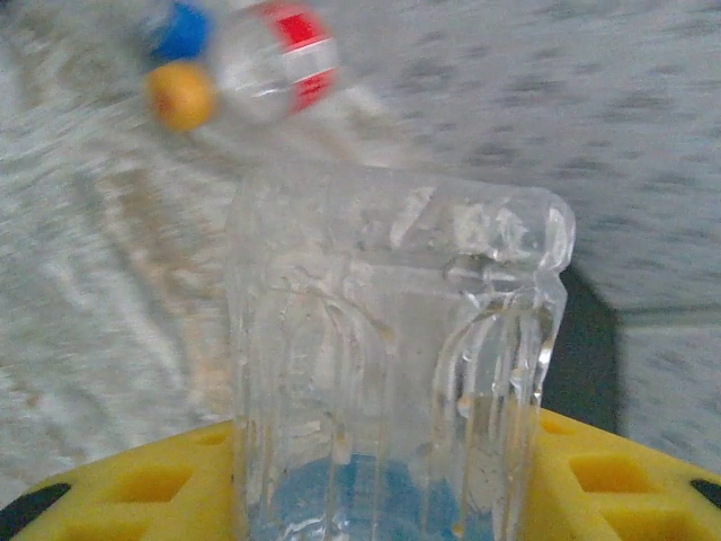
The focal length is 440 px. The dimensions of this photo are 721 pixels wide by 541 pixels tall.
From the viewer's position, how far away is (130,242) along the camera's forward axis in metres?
0.22

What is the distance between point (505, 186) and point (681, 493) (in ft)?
1.51

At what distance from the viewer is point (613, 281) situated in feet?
2.11

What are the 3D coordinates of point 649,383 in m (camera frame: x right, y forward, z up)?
(0.426, 0.658, -0.169)

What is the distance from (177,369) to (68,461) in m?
0.06

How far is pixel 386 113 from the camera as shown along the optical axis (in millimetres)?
385

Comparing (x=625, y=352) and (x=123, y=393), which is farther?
(x=625, y=352)

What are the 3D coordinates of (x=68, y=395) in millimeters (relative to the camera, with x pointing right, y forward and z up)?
(-131, 193, -55)

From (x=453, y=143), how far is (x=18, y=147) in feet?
1.17

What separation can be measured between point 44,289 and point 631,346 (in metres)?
0.76

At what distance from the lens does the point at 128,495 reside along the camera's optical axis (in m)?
0.06

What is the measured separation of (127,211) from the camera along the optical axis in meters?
0.22

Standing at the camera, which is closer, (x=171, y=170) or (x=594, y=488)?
(x=594, y=488)

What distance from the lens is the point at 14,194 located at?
187 millimetres

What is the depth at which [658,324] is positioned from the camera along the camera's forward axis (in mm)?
675

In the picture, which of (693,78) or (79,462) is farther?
(693,78)

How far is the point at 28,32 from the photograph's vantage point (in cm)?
19.9
